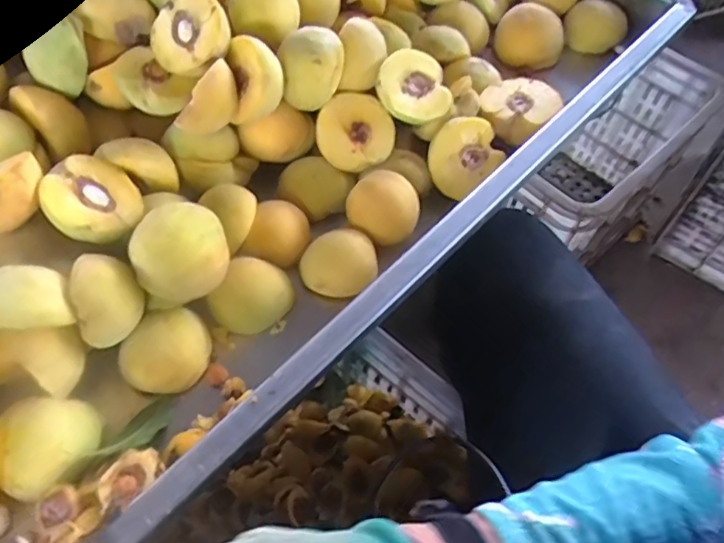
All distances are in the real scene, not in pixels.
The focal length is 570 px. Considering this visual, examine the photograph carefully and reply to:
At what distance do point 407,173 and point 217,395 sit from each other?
23.3 cm

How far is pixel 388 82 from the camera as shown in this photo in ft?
1.55

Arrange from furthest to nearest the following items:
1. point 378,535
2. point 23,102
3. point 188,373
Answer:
point 23,102, point 188,373, point 378,535

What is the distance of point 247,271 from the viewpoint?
0.43 m

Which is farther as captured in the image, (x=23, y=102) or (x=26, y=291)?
(x=23, y=102)

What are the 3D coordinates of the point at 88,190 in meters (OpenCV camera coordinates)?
(-0.197, -0.058, 0.409)

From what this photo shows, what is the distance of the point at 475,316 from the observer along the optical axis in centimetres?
48.3

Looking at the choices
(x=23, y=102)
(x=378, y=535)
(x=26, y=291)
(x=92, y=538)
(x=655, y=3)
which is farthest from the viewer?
(x=655, y=3)

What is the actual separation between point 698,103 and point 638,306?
32.0 cm

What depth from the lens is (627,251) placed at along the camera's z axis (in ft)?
3.06

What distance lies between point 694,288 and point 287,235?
0.77 metres

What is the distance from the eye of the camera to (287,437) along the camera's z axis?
0.61 metres

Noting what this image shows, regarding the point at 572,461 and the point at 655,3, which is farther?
the point at 655,3

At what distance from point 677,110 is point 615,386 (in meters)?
0.63

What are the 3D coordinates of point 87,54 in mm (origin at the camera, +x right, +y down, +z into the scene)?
(-220, -173, 455)

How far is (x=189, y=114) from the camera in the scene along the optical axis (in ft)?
1.42

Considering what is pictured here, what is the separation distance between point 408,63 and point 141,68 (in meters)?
0.22

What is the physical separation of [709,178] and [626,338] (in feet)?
1.61

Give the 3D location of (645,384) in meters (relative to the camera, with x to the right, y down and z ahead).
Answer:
(0.205, 0.082, 0.411)

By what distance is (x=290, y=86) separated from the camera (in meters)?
0.47

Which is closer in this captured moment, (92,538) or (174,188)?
(92,538)

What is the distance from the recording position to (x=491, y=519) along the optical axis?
27.1 centimetres

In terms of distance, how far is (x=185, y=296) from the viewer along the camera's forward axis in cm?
40.7
